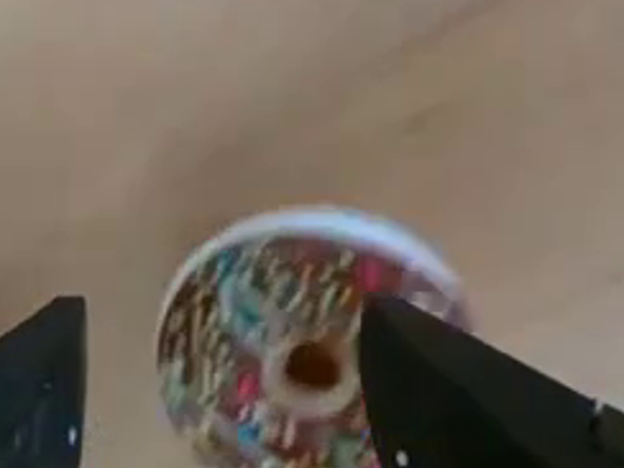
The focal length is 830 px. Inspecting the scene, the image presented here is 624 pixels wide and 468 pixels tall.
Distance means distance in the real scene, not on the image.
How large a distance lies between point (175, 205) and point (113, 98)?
0.80 inches

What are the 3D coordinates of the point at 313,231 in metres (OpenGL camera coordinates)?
(0.000, 0.000, -0.117)

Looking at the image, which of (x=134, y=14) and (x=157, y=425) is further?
(x=157, y=425)

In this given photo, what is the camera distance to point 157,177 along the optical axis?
0.436 feet

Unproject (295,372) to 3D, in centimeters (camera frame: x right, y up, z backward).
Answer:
(-0.3, -2.0, -12.6)

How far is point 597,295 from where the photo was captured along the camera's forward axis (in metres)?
0.138

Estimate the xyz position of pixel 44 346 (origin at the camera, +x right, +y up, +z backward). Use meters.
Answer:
(-0.027, -0.012, -0.082)

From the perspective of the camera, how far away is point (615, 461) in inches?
2.75

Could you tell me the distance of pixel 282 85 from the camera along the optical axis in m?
0.127

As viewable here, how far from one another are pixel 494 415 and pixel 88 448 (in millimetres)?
97

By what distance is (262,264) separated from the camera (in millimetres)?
118

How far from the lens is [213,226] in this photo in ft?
0.445

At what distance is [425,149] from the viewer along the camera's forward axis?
0.131 metres

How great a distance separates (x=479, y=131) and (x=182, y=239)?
0.048 metres

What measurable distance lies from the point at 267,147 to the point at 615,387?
0.216 feet

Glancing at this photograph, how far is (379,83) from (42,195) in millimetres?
58

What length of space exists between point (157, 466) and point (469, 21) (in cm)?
9.3

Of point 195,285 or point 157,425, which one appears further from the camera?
point 157,425

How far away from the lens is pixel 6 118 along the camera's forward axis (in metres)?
0.130

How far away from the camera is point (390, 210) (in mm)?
134
